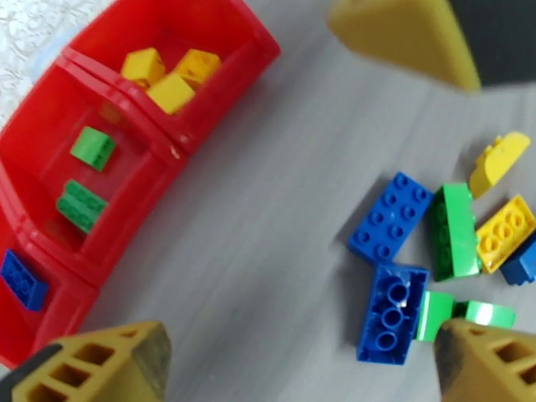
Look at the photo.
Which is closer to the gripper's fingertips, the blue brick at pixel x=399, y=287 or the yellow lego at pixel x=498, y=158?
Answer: the blue brick
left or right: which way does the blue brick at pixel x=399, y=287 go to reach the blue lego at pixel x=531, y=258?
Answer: right
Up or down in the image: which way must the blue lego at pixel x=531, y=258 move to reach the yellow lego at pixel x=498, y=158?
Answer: up
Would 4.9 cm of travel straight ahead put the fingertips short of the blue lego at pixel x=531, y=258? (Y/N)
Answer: Y
